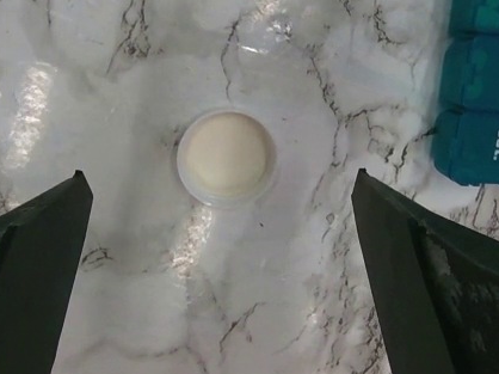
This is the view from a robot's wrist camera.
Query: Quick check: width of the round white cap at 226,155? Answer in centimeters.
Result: 4.1 centimeters
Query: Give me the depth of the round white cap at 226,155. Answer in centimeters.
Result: 19.4 centimeters
